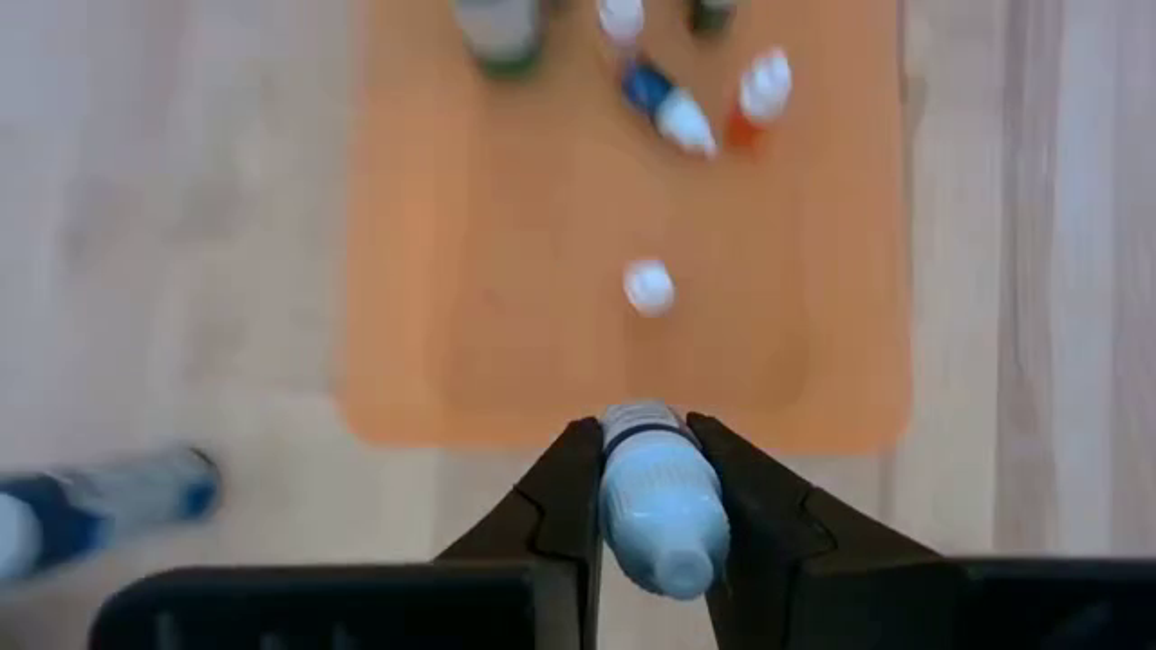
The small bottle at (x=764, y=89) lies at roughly 9in from the camera.
